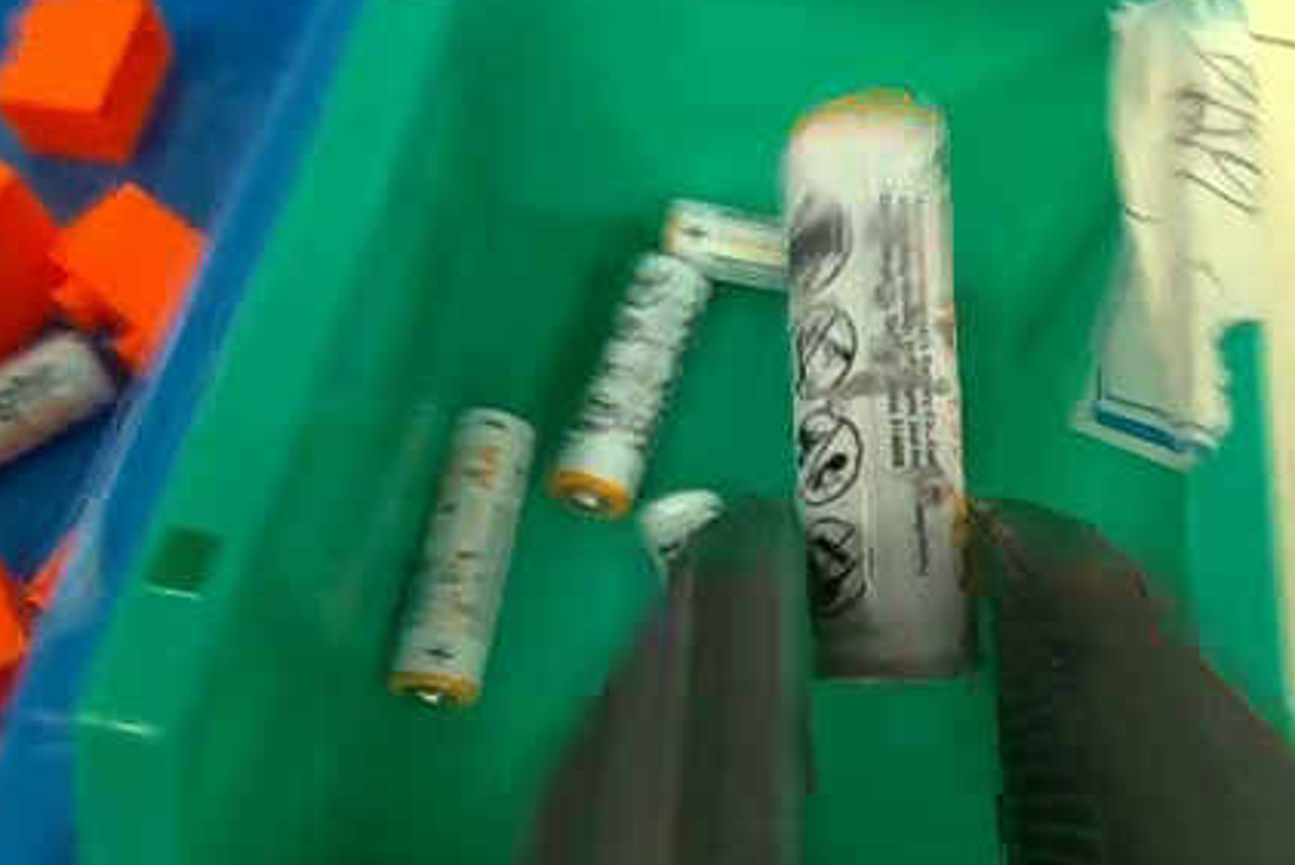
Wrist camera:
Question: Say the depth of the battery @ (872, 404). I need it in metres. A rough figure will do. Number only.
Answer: 0.11

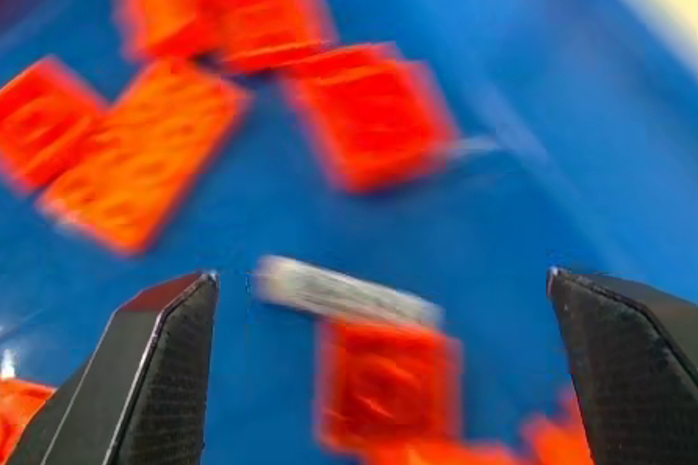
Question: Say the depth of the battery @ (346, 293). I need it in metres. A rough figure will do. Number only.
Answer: 0.17

